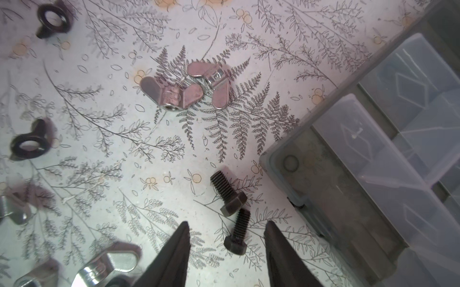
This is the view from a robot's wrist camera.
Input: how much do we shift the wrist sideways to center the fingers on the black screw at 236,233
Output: 0.9 centimetres to the right
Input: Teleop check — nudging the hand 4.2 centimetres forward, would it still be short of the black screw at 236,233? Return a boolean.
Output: False
